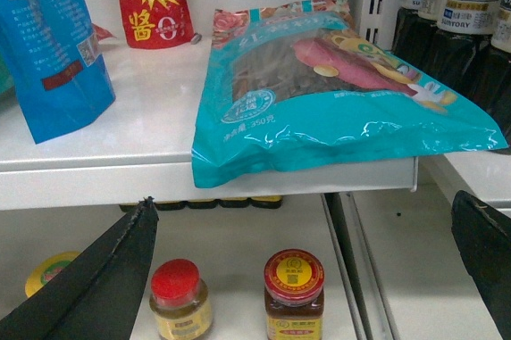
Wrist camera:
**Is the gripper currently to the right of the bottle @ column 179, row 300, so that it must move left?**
yes

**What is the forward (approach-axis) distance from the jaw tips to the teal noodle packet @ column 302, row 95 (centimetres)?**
16.2 cm more.

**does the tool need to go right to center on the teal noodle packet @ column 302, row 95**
yes

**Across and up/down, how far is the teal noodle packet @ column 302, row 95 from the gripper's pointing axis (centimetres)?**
It's 1.6 cm to the right and 3.7 cm down in the gripper's frame.

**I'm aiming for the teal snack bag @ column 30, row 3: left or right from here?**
Looks like left.

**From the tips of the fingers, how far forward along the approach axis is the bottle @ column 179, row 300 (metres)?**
0.168 m.

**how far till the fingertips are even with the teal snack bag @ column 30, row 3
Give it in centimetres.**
19.0 cm along the approach axis.

